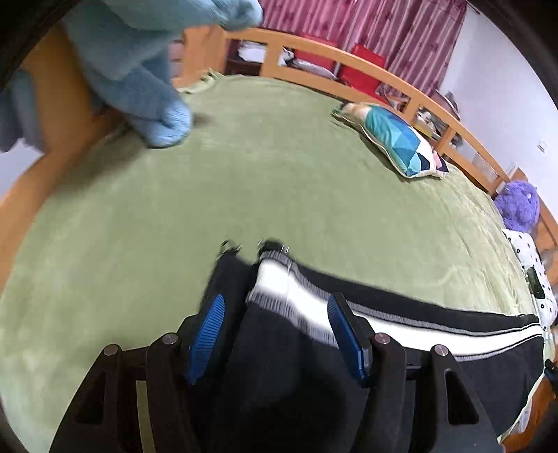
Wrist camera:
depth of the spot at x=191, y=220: 8.7 in
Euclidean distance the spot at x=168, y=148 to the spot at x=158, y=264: 8.6 in
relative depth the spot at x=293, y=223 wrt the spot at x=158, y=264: 3.0 in
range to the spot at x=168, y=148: 11.6 in
